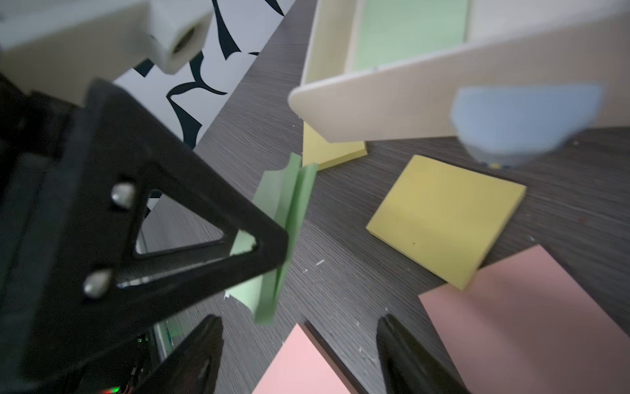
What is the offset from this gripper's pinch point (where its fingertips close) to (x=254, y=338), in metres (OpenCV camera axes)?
(-0.050, 0.081, 0.128)

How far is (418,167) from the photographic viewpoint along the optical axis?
188 mm

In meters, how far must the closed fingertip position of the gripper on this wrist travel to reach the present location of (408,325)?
0.106

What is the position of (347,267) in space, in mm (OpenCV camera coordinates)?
(40, 58, 200)

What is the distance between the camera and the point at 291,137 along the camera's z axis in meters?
0.317

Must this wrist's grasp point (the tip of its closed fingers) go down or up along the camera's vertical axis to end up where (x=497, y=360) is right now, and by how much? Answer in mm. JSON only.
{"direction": "down", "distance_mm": 35}

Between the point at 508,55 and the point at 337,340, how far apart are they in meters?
0.191

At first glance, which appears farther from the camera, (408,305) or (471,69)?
(408,305)

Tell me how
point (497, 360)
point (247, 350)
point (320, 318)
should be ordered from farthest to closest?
1. point (247, 350)
2. point (320, 318)
3. point (497, 360)

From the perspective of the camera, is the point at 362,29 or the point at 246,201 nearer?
the point at 246,201

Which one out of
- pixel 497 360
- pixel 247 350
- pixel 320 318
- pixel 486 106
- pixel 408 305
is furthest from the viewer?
pixel 247 350

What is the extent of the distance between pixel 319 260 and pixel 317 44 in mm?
168

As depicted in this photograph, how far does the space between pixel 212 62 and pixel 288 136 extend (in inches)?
12.66

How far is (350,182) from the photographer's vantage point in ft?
0.770

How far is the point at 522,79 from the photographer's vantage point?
62 millimetres

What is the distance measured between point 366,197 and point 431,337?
0.377 ft

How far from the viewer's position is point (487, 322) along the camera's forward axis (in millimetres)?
133

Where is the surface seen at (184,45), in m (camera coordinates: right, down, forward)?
(-0.058, -0.069, 0.107)

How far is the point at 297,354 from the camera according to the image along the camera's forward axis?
0.183 meters

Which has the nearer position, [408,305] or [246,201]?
[246,201]

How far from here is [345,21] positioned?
5.01 inches

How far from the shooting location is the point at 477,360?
129 millimetres

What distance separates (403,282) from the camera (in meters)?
0.173

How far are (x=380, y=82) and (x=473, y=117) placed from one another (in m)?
0.031

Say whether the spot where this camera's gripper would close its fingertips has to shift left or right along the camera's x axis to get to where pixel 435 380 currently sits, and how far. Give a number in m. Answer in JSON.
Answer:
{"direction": "right", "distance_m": 0.039}

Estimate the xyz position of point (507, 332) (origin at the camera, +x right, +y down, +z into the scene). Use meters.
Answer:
(0.119, 0.072, 0.128)

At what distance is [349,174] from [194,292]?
194 millimetres
